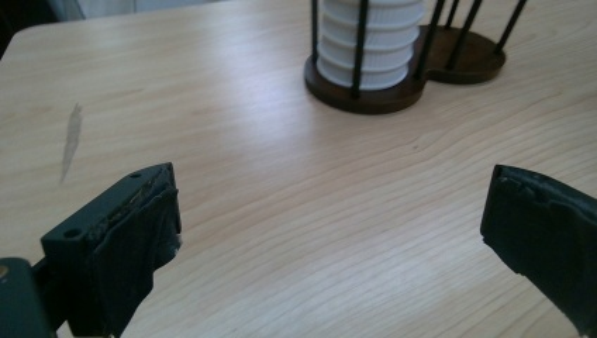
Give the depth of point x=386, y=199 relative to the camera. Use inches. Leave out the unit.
7.4
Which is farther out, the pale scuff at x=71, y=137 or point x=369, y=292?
pale scuff at x=71, y=137
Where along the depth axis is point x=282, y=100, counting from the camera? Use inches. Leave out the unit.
10.2
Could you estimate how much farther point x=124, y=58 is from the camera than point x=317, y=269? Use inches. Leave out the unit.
6.1
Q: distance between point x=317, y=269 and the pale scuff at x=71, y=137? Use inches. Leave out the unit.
8.2
